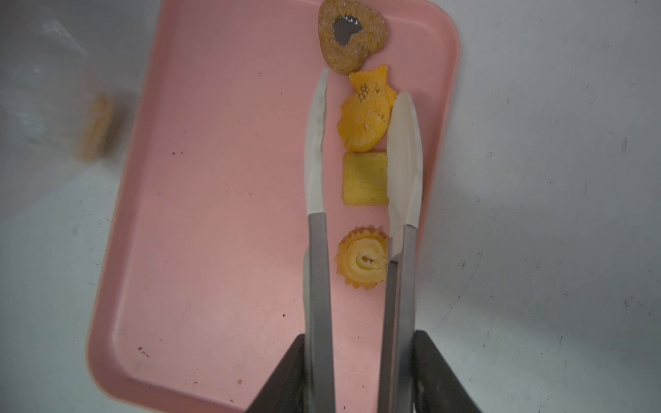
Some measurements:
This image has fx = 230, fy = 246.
**Question:** distance from fingertips to the ridged orange fish?
**Answer:** About 0.133 m

**Question:** alignment move for the smooth pink tray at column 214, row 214?
**Answer:** Left: 0.105 m and up: 0.009 m

**Question:** how far forward must the claw go to be level with the frilled swirl
**Answer:** About 0.069 m

**Question:** Say how far the tool tip is from the yellow square.
**Answer:** About 0.099 m

**Question:** Along the tool's pointing axis, how far past the tip is the smooth pink tray?
**Answer:** About 0.095 m

**Question:** how should the end effector move to reach the sugary brown heart, relative to itself
**Answer:** Right: 0.007 m, up: 0.113 m and forward: 0.140 m

